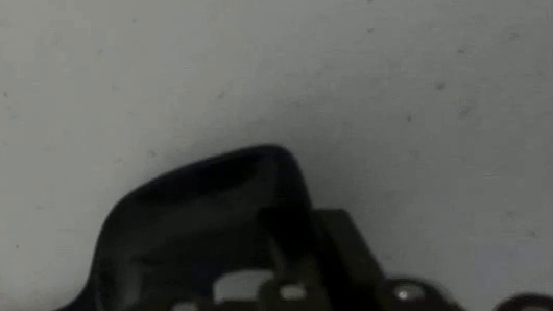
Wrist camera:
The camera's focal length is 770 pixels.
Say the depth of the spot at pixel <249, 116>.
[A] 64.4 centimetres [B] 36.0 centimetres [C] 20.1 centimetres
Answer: C
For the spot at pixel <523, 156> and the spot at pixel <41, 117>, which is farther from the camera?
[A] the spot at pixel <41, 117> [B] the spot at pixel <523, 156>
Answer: A
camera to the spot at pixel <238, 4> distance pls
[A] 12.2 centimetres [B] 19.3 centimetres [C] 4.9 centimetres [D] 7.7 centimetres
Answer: B
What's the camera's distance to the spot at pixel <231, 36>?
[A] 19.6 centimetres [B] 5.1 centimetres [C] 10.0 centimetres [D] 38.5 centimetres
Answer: A
